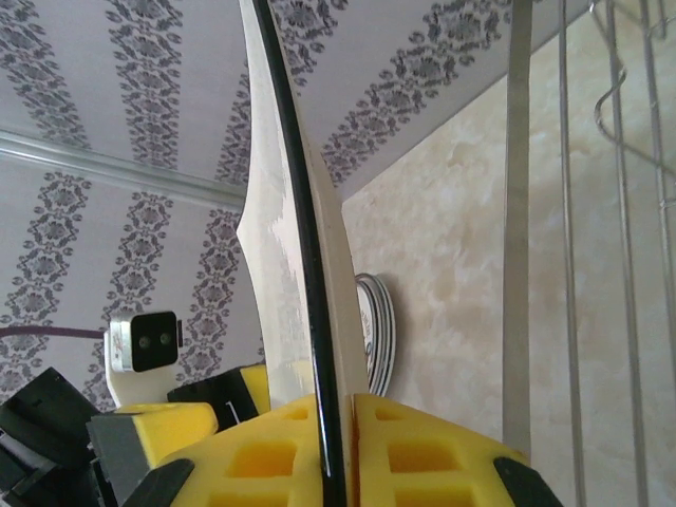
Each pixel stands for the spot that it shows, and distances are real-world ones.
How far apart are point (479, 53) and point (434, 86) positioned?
0.202 feet

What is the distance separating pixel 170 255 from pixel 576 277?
645 millimetres

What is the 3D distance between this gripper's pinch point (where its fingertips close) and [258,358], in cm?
69.7

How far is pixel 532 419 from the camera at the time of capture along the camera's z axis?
0.297 metres

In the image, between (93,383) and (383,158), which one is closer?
(383,158)

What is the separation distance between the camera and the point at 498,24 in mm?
349

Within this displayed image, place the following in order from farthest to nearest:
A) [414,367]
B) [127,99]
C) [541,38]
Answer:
[127,99] > [414,367] > [541,38]

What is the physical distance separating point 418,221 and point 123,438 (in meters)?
0.386

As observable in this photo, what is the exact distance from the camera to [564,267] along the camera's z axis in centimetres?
29.7

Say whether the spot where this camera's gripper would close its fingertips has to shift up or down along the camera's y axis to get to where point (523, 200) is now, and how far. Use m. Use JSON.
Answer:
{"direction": "up", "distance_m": 0.063}

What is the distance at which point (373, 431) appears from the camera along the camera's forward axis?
72 millimetres

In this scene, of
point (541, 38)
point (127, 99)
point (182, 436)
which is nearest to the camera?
point (182, 436)

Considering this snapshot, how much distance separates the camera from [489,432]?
1.093ft

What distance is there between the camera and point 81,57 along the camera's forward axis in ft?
1.515

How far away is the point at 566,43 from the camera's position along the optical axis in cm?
33.4

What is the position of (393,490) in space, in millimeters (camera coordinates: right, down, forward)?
(8, 32, 57)

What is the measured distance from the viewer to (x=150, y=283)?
71.6cm

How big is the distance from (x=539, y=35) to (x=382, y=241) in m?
0.314

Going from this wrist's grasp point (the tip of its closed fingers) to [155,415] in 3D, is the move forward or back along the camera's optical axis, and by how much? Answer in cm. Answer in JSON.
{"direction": "forward", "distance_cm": 12.7}

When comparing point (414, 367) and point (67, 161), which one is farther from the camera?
point (67, 161)

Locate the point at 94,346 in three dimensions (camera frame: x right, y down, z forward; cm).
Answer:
(-39.6, 14.5, 66.9)

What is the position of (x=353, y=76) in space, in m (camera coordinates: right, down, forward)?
(0.016, -0.192, 0.439)

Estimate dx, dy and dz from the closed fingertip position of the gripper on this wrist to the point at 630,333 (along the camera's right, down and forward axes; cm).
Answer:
(16.8, 0.8, 14.5)

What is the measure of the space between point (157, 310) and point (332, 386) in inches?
28.36

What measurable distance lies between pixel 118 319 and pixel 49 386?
0.077 meters

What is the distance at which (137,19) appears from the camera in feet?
1.306

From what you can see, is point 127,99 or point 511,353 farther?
point 127,99
